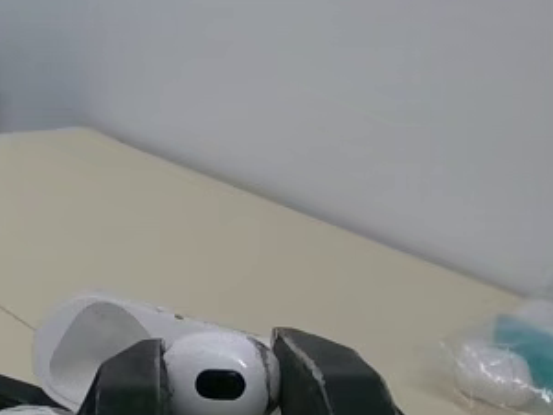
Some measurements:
Please tell me whether the surface at (2, 382) or the white earbud @ (219, 381) is farther from the camera. The surface at (2, 382).
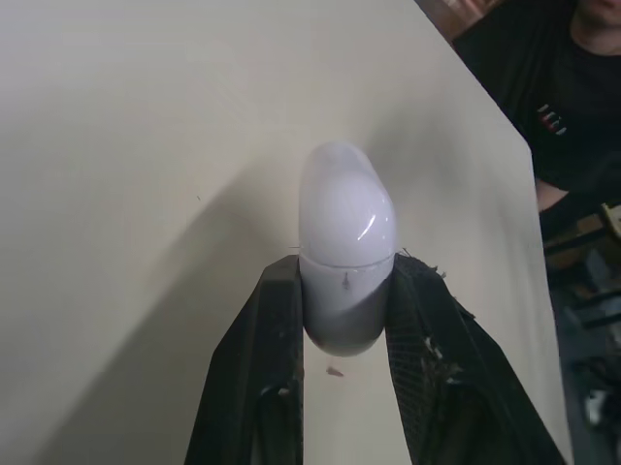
Please tell me whether the closed white earbud case @ (346, 253) or the surface at (589, 65) is farther from the camera. The surface at (589, 65).
